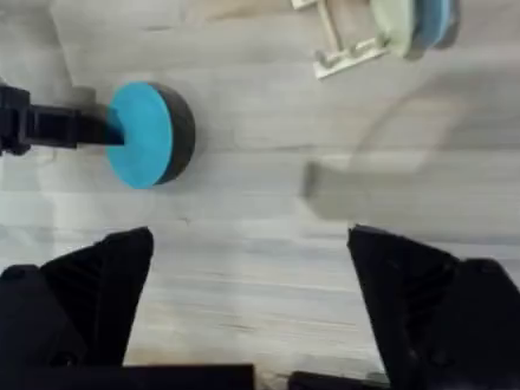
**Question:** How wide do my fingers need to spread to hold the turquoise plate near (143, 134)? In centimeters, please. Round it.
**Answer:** ~8 centimeters

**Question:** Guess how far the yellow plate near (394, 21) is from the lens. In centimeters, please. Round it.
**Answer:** ~34 centimeters

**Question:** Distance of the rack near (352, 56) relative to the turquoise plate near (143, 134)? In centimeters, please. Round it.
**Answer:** ~23 centimeters

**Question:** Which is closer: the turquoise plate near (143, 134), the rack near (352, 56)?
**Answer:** The rack

